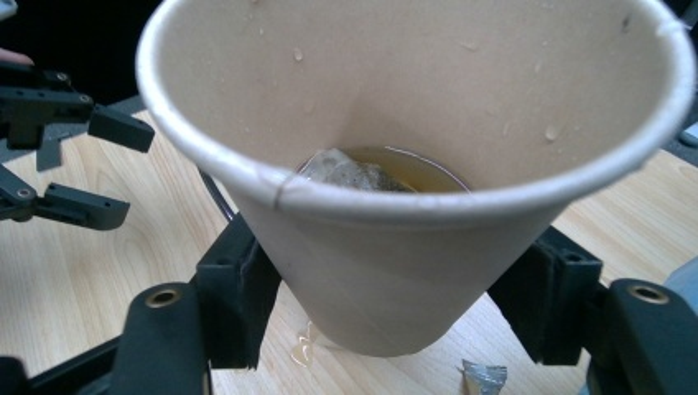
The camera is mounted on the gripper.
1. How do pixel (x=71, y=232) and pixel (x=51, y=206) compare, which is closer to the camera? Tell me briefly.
Pixel (x=51, y=206).
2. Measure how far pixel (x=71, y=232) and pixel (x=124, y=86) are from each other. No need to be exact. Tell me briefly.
102 centimetres or so.
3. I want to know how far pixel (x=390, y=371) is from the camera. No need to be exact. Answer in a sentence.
I'd say 24 centimetres.
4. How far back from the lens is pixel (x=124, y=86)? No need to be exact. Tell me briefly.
Depth: 113 centimetres.
